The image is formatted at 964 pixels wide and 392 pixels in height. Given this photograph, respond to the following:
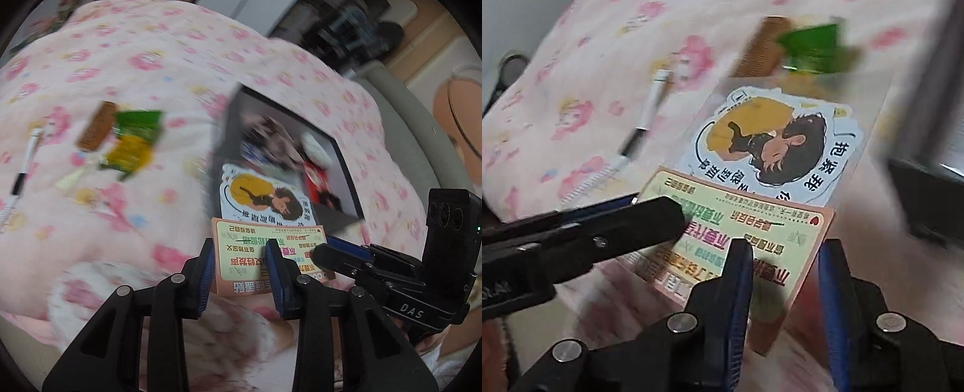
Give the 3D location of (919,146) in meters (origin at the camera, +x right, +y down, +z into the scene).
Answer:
(0.113, -0.027, 0.198)

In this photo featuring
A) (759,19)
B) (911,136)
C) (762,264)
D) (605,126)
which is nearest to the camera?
(762,264)

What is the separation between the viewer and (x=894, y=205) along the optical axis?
0.253 m

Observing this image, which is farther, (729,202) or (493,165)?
(493,165)

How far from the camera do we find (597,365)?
0.250 ft

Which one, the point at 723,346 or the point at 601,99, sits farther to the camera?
the point at 601,99

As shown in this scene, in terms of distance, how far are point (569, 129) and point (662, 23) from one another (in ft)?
0.682

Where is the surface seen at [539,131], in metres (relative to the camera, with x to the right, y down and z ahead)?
(-0.311, -0.097, 0.581)

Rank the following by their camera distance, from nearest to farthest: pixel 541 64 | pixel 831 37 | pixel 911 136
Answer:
pixel 911 136 < pixel 831 37 < pixel 541 64

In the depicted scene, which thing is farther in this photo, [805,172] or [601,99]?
[601,99]

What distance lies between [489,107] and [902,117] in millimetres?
1529

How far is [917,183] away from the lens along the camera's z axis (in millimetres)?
166

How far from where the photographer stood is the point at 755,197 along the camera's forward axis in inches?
6.00

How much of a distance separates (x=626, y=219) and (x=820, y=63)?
0.845 ft

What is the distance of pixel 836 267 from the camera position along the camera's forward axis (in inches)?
4.11

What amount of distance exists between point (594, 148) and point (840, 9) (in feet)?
1.149

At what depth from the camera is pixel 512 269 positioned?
114 mm

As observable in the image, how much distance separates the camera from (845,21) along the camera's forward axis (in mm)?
347

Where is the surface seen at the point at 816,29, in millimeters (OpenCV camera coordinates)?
(83, -154, 320)

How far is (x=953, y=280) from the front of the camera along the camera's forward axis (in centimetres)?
21.5

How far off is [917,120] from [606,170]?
36.5cm

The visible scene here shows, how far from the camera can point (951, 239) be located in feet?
0.674

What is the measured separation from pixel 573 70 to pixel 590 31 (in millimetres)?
92
